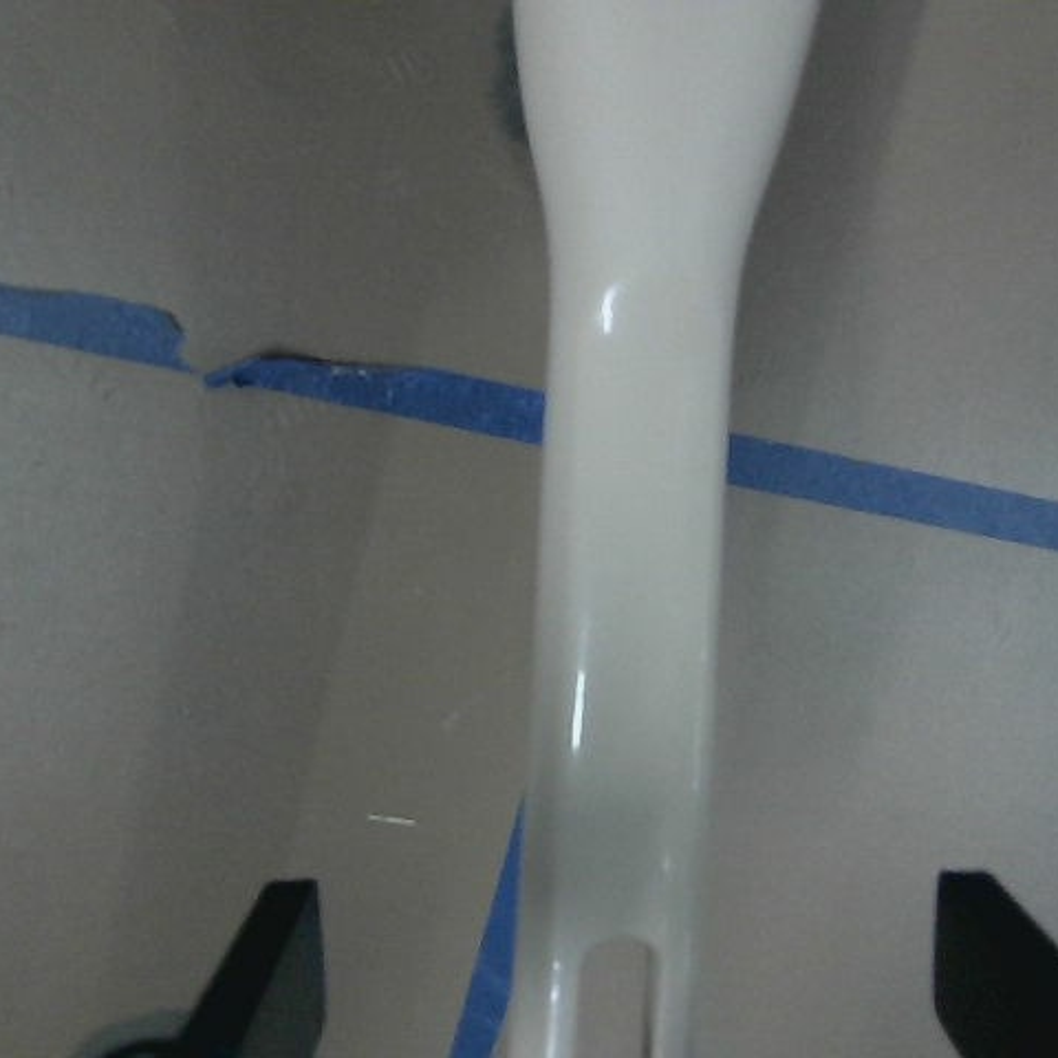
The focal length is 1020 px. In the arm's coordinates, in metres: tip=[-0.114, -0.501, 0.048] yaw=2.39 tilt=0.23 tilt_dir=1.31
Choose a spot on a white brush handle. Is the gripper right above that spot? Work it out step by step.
White brush handle: pixel (657, 100)
Spot straight below the gripper: (586, 770)
Error right in the image ≈ 0.005 m
Error up in the image ≈ 0.117 m
Image right, in the arm's axes = (cos(yaw), sin(yaw)) = (cos(2.39), sin(2.39)) = (-0.731, 0.683)
Image up, in the arm's axes = (-sin(yaw), cos(yaw)) = (-0.683, -0.731)
Move = error right * image right + error up * image up = 0.005 * (-0.731, 0.683) + 0.117 * (-0.683, -0.731) = (-0.084, -0.082) m
Target = tip + move = (-0.114, -0.501) + (-0.084, -0.082) = (-0.198, -0.583) m
Length of the move = sqrt((-0.084)^2 + (-0.082)^2) = 0.117 m
Lined up (within 0.02 m)? 0.117 >= 0.02, so no
